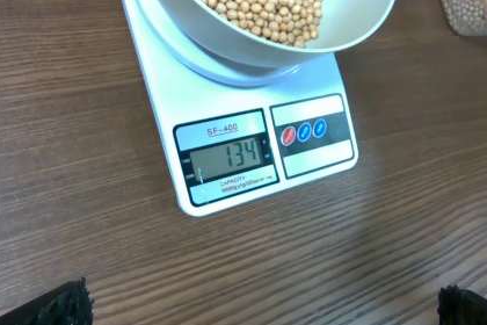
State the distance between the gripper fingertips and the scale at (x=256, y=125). about 187 mm
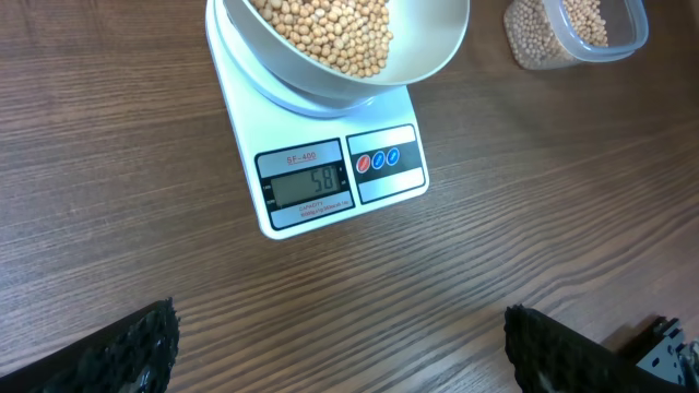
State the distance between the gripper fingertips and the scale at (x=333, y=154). about 187 mm
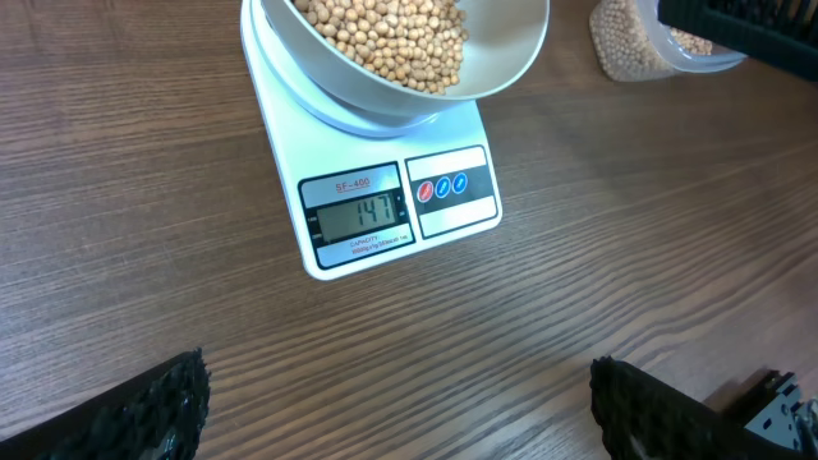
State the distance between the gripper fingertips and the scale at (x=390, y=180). about 187 mm
